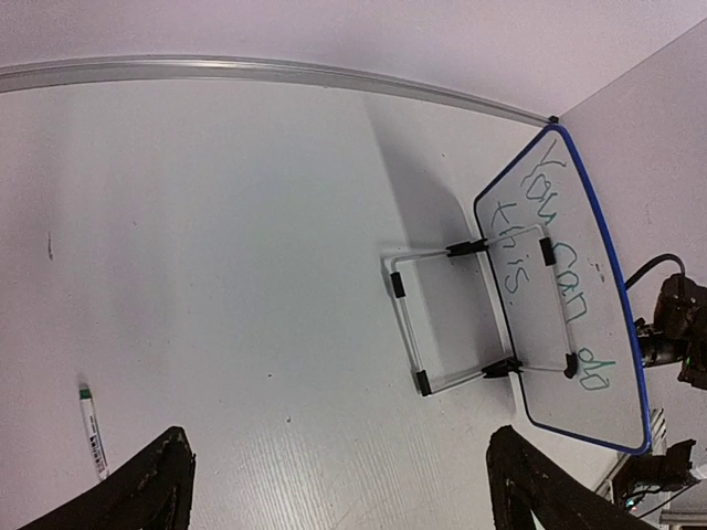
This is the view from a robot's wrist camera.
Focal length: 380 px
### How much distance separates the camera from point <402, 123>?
49.7cm

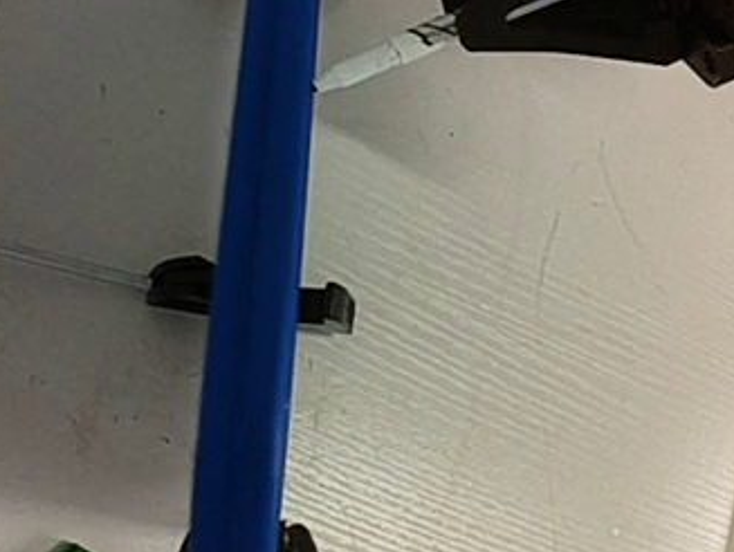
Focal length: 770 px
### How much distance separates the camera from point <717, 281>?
39.7cm

